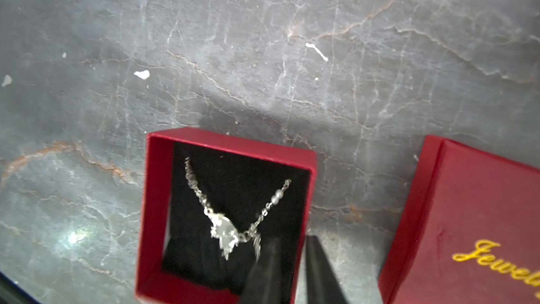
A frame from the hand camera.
Where does the red jewelry box seen at column 496, row 248 sit, left or right, with respect to the gripper? right
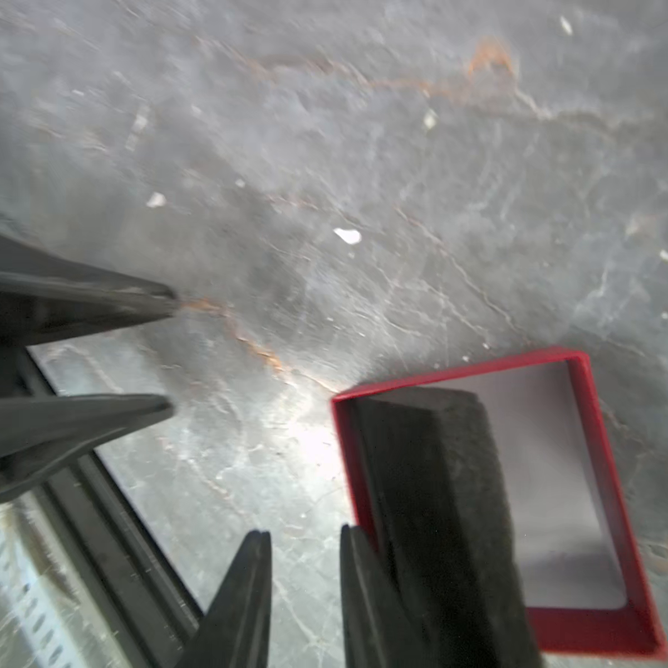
Where does the box seen at column 591, row 610 sit, left or right, with respect to the gripper? right
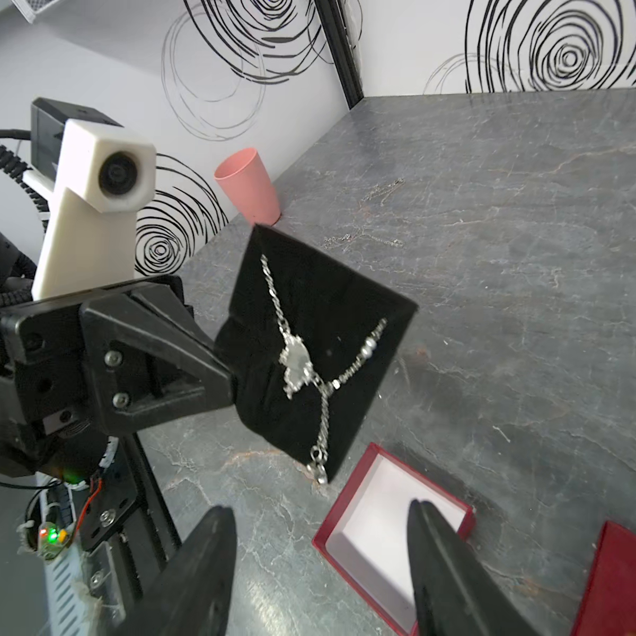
Where does the red jewelry box seen at column 360, row 539 sit, left or right, with respect to the gripper? right
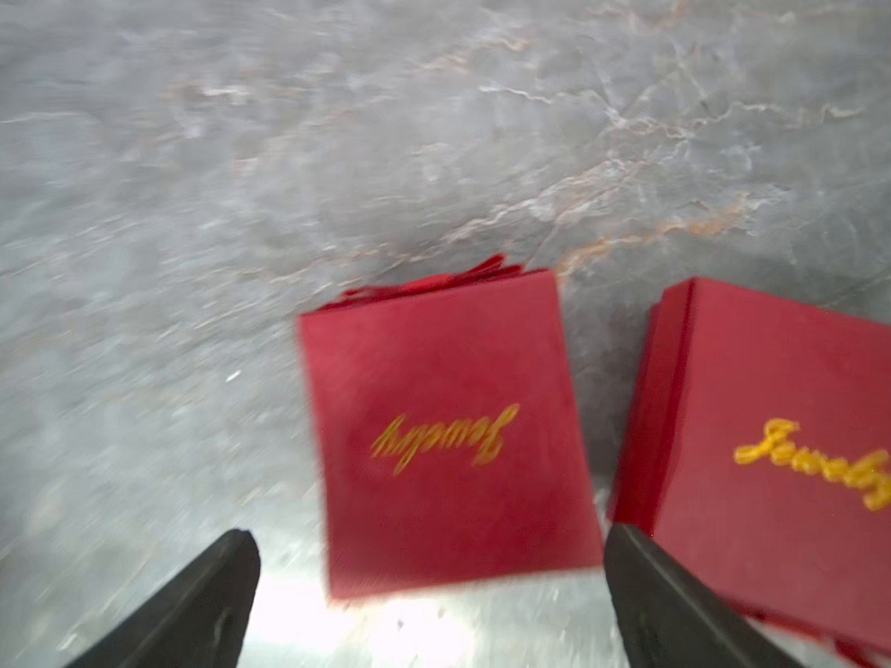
Where does the red jewelry box seen at column 814, row 511 sit, left or right, with respect to the gripper? right
